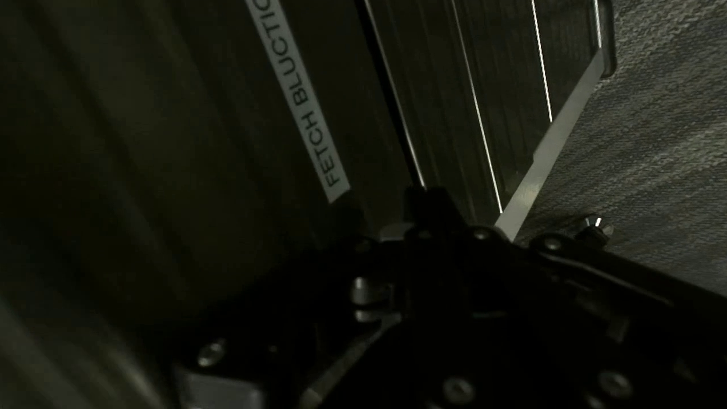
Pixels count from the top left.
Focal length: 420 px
depth of point (652, 214)
A rough figure will do. Tell me briefly.
It's about 1054 mm away.
Which has the larger distance to the camera, point (352, 84) or point (219, 217)? Tell me briefly.
Point (352, 84) is the farther one.
Is point (220, 185) at a shallower depth than point (471, 393)?
no
What is the depth value of point (162, 108)? A rough figure will do. Tell me briefly.
Roughly 101 mm.
What's the distance to point (164, 177) from the camera position? A rough figure will do. Tell me briefly.
It's 102 mm away.
how far away is point (164, 177) from point (471, 393)
A rough figure will do. Tell me briefly.
approx 83 mm
